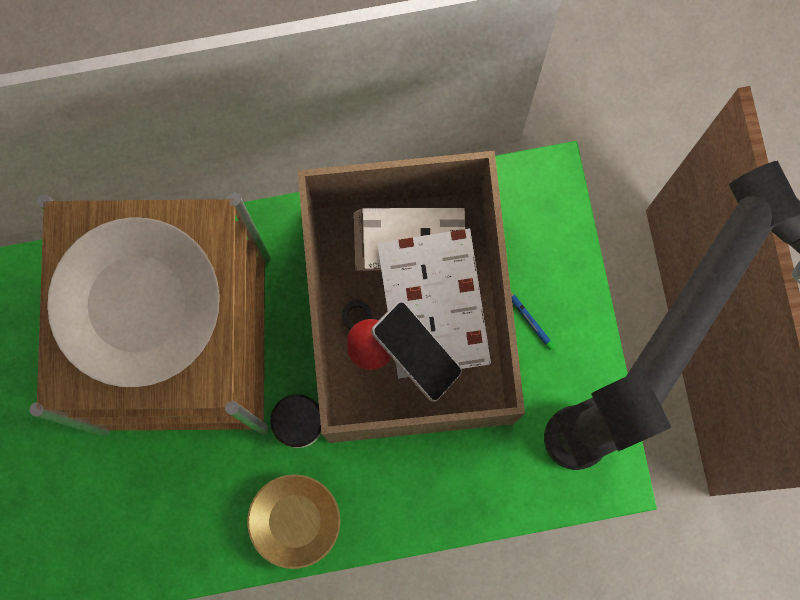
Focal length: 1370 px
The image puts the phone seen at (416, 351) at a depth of 2.06 metres.
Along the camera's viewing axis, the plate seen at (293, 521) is 2.20 metres out.
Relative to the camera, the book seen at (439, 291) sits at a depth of 2.10 metres.
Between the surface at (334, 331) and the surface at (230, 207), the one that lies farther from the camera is the surface at (334, 331).
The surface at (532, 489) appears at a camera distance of 2.22 metres.
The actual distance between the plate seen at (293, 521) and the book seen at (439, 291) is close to 0.45 metres.
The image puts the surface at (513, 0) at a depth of 2.23 metres.
